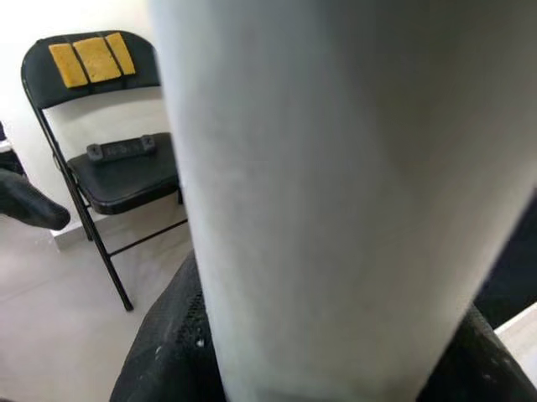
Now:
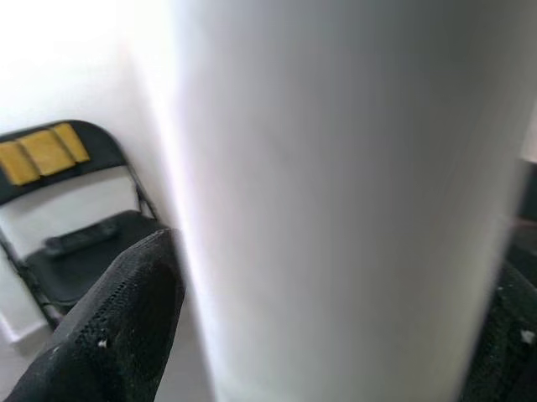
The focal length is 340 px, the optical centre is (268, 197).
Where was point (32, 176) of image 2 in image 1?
[81, 81]
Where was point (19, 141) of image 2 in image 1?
[73, 45]
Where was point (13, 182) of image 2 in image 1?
[63, 85]
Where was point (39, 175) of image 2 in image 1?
[87, 81]
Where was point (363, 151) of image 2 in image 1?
out of view
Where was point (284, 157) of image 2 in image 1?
out of view
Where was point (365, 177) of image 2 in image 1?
out of view
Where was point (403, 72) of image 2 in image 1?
out of view
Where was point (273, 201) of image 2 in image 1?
out of view
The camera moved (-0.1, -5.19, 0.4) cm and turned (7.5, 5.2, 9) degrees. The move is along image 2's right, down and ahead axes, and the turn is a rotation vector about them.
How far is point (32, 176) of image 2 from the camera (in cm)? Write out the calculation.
In image 1: (81, 81)
Lens distortion: small
Without the rotation = (81, 81) rotated by (-7.5, -5.2, -9) degrees = (32, 157)
Shift in y = 157 - 176 = -19 px
Pixels from centre = 157 - 197 = -40 px
Depth = (focal length * move down - pixels from centre * move ahead) / shift = (340 * (-5.19) - (-40) * 0.4) / (-19) = (-1764.6 - (-16)) / (-19) = -1748.6 / (-19) = 92.0 cm
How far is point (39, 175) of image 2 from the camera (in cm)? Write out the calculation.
In image 1: (87, 81)
Lens distortion: small
Without the rotation = (87, 81) rotated by (-7.5, -5.2, -9) degrees = (39, 156)
Shift in y = 156 - 175 = -19 px
Pixels from centre = 156 - 197 = -41 px
Depth = (focal length * move down - pixels from centre * move ahead) / shift = (340 * (-5.19) - (-41) * 0.4) / (-19) = (-1764.6 - (-16.4)) / (-19) = -1748.2 / (-19) = 92.0 cm
